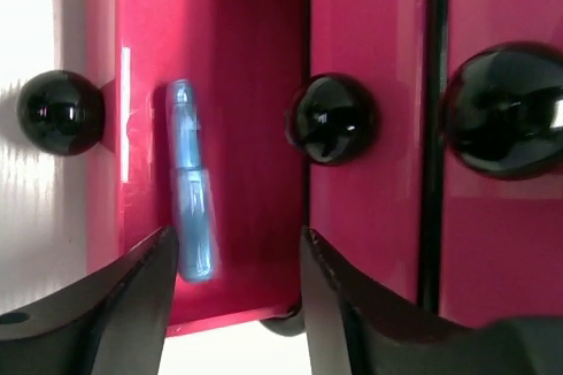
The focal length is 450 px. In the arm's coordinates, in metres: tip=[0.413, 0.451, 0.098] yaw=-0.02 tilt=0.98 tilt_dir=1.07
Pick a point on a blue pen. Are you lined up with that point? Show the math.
Blue pen: pixel (193, 220)
Spot straight below the gripper: (159, 216)
Gap right in the image ≈ 0.010 m
Gap up in the image ≈ -0.001 m
Image right, in the arm's axes = (cos(yaw), sin(yaw)) = (cos(-0.02), sin(-0.02)) = (1.000, -0.020)
Image up, in the arm's axes = (-sin(yaw), cos(yaw)) = (0.020, 1.000)
Move = gap right * image right + gap up * image up = 0.010 * (1.000, -0.020) + (-0.001) * (0.020, 1.000) = (0.010, -0.001) m
Target = tip + move = (0.413, 0.451) + (0.010, -0.001) = (0.423, 0.450) m
Distance to move = sqrt(0.010^2 + (-0.001)^2) = 0.010 m
Lined up (within 0.02 m)? 0.010 < 0.02, so yes
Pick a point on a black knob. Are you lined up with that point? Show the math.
Black knob: pixel (61, 114)
Spot straight below the gripper: (159, 216)
Gap right in the image ≈ -0.047 m
Gap up in the image ≈ 0.040 m
Image right, in the arm's axes = (cos(yaw), sin(yaw)) = (cos(-0.02), sin(-0.02)) = (1.000, -0.020)
Image up, in the arm's axes = (-sin(yaw), cos(yaw)) = (0.020, 1.000)
Move = gap right * image right + gap up * image up = -0.047 * (1.000, -0.020) + 0.040 * (0.020, 1.000) = (-0.046, 0.041) m
Target = tip + move = (0.413, 0.451) + (-0.046, 0.041) = (0.367, 0.492) m
Distance to move = sqrt((-0.046)^2 + 0.041^2) = 0.062 m
Lined up (within 0.02 m)? 0.062 >= 0.02, so no
